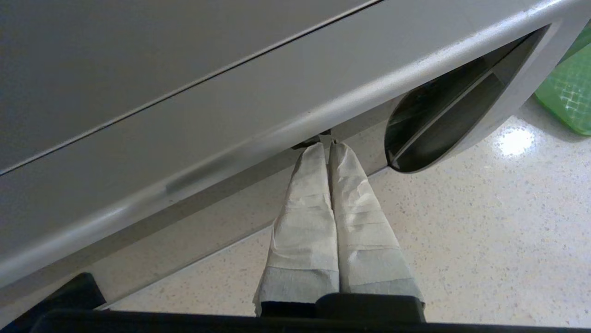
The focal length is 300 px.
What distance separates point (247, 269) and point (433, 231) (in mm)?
220

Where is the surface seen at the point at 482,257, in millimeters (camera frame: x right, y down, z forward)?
(213, 103, 338)

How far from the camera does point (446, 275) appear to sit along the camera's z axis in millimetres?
334

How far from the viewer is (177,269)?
0.344 m

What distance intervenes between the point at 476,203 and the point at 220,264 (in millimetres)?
310

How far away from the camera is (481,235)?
34.3 cm

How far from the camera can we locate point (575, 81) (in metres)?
0.367

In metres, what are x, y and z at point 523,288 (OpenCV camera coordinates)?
(0.256, 0.136, 0.331)

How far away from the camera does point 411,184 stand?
0.354 metres

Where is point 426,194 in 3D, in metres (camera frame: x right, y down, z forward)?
(0.155, 0.032, 0.352)

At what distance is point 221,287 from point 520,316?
0.336 metres

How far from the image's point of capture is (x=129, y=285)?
334mm

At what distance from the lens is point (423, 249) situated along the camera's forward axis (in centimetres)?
33.9

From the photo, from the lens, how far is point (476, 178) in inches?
14.00

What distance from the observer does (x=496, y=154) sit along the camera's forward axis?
1.183 feet

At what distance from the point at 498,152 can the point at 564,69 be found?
14.0cm

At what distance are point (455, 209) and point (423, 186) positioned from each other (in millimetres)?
46

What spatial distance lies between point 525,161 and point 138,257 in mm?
472
